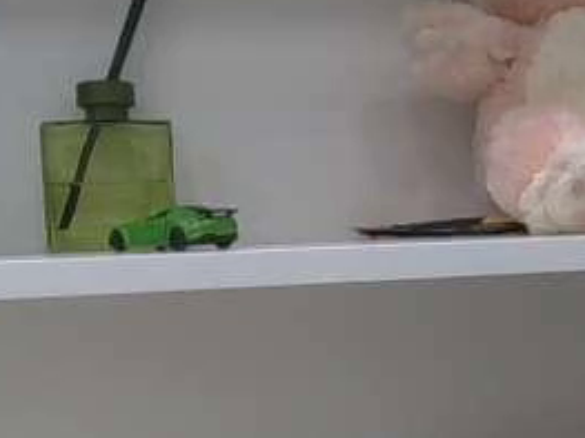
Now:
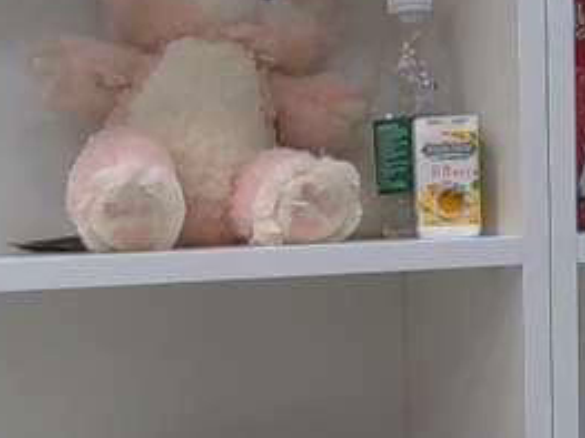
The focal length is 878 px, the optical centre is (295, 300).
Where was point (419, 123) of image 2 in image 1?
out of view
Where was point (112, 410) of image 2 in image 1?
[443, 406]
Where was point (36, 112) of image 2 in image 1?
[376, 90]
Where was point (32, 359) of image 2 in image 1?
[365, 351]
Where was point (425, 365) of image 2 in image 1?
out of view
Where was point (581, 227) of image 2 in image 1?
out of view
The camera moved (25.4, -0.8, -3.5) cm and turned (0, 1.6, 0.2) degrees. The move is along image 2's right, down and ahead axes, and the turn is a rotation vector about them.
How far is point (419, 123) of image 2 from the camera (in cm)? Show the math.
Match in image 1: out of view, so can't triangulate
Depth by eye: about 56.9 cm
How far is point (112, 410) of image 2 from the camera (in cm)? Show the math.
Match in image 1: (443, 406)
Lens distortion: small
Without the rotation = (443, 406) rotated by (0, -1.6, -0.2) degrees = (418, 405)
Disparity in x = 418 - 112 = 306 px
Pixels from centre = 418 - 295 = 123 px
Depth = (focal length * move right - pixels from centre * move ahead) / disparity = (878 * 25.4 - 123 * (-3.5)) / 306 = (22301.2 - (-430.5)) / 306 = 22731.7 / 306 = 74.3 cm
